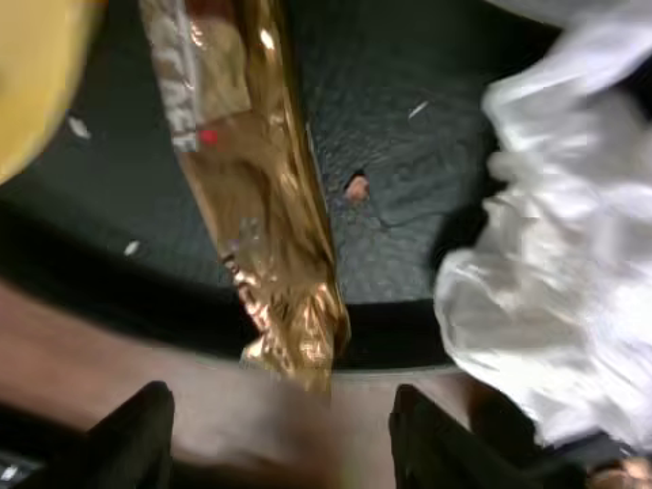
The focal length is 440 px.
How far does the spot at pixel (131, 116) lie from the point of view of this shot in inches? 5.2
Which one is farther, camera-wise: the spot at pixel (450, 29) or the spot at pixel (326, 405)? spot at pixel (326, 405)
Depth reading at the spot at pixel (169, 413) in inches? 3.7
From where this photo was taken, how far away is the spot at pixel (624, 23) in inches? 4.6
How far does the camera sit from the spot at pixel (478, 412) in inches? 8.6
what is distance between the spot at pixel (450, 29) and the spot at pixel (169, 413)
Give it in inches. 4.8
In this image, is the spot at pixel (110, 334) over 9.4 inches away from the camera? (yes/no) no
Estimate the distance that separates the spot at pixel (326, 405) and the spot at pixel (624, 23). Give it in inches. 7.3
